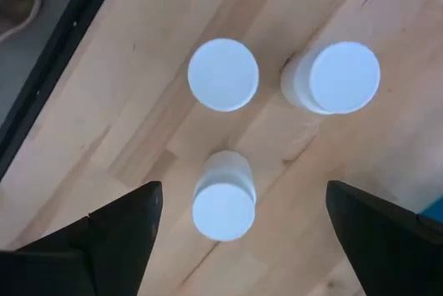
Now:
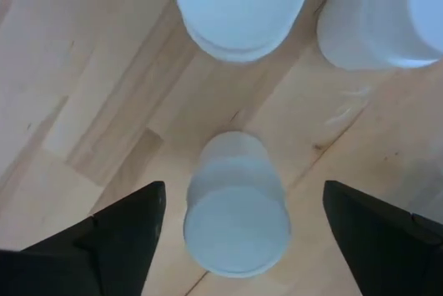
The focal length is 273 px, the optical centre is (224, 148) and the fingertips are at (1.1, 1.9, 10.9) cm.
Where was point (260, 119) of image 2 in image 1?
[245, 142]
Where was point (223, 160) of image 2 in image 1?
[218, 171]
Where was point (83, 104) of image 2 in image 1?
[121, 131]
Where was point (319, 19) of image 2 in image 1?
[281, 76]
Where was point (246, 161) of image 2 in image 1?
[234, 171]
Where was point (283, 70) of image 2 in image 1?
[258, 109]
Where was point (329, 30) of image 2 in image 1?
[285, 84]
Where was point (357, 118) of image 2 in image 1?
[311, 141]
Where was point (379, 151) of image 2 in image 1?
[329, 165]
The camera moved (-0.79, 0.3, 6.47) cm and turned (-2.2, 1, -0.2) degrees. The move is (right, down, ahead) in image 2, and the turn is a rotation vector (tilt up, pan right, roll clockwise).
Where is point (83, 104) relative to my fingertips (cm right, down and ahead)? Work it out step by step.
In image 1: (121, 131)
Lens distortion: small
With the camera's turn undone = (121, 131) rotated by (2.2, -1, 0.2) degrees = (115, 120)
Parallax in x = 115 − 83 = 32 px
Pixels from centre = 115 − 224 = -109 px
Depth = (focal length × move right − pixels from centre × move ahead) / parallax = (273 × (-0.79) − (-109) × 6.47) / 32 = (-215.67 − (-705.23)) / 32 = 489.56 / 32 = 15.3 cm
Right of the camera = (x − centre x) × depth / focal length = (83 − 224) × 15.3 / 273 = -7.9 cm
Down from the camera = (y − centre y) × depth / focal length = (104 − 148) × 15.3 / 273 = -2.5 cm
Offset = (right, down, depth) − fingertips = (-7.9, -2.5, 15.3) − (1.1, 1.9, 10.9) = (-9.0, -4.4, 4.4) cm
Between the fingers? no
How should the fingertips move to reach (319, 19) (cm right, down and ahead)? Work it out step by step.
In image 1: (281, 76)
Lens distortion: small
With the camera's turn undone = (281, 76) rotated by (2.2, -1, 0.2) degrees = (277, 65)
Parallax in y = 65 − 19 = 46 px
Pixels from centre = 65 − 148 = -83 px
Depth = (focal length × move down − pixels from centre × move ahead) / parallax = (273 × 0.3 − (-83) × 6.47) / 46 = (81.9 − (-537.01)) / 46 = 618.91 / 46 = 13.5 cm
Right of the camera = (x − centre x) × depth / focal length = (319 − 224) × 13.5 / 273 = 4.7 cm
Down from the camera = (y − centre y) × depth / focal length = (19 − 148) × 13.5 / 273 = -6.4 cm
Offset = (right, down, depth) − fingertips = (4.7, -6.4, 13.5) − (1.1, 1.9, 10.9) = (3.6, -8.3, 2.6) cm
Between the fingers? no
